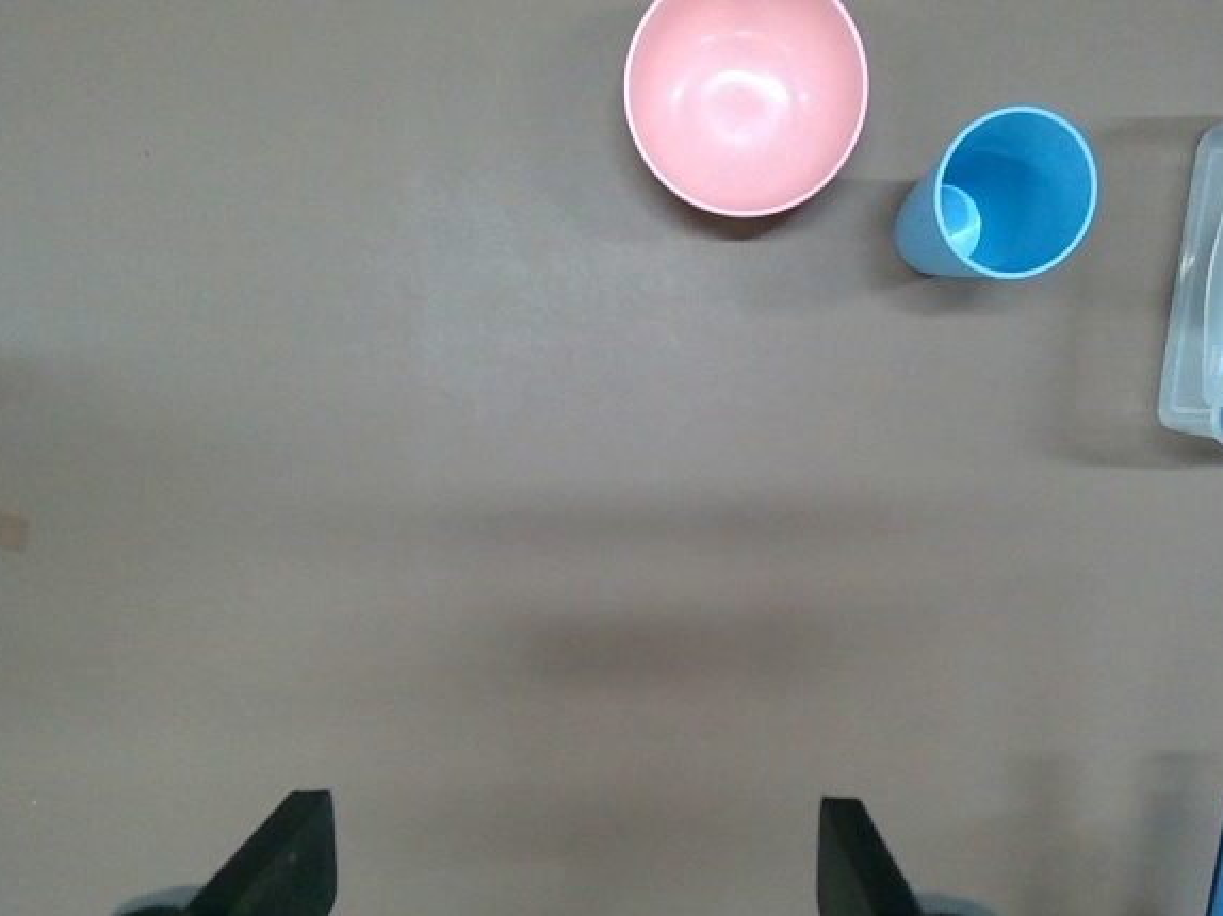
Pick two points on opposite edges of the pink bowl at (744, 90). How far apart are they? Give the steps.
Real span ≈ 13.6 cm
Edge pixels: (625, 108), (866, 108)
Apparent span = 866 − 625 = 241 px
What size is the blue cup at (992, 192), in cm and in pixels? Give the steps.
Real span ≈ 9.2 cm
Edge pixels: (912, 192), (1096, 192)
Apparent span = 1096 − 912 = 184 px
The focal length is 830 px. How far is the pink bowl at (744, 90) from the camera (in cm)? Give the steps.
Distance from the camera = focal length × real span / apparent span = 830 × 13.6 / 241 = 46.8 cm
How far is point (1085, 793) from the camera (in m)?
0.59
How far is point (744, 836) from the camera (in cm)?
58.8
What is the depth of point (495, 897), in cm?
59.1
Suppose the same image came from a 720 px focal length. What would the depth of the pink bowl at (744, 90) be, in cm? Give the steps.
Distance from the camera = focal length × real span / apparent span = 720 × 13.6 / 241 = 40.6 cm
